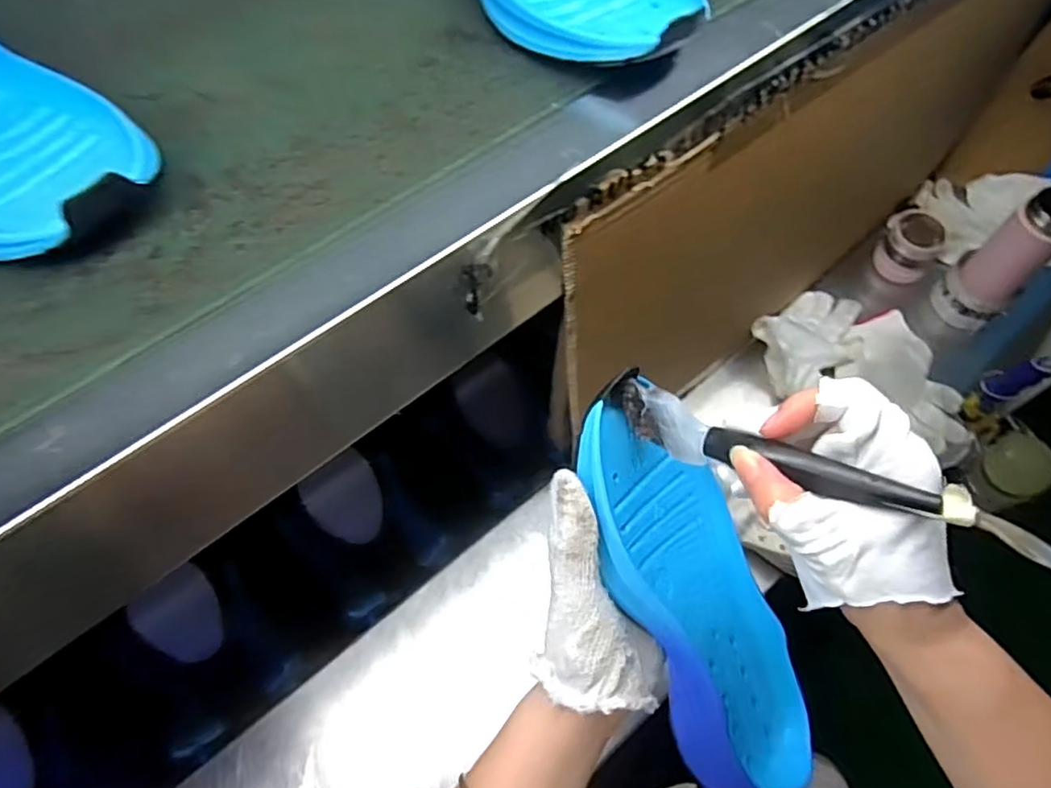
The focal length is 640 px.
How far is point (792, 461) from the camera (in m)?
0.280
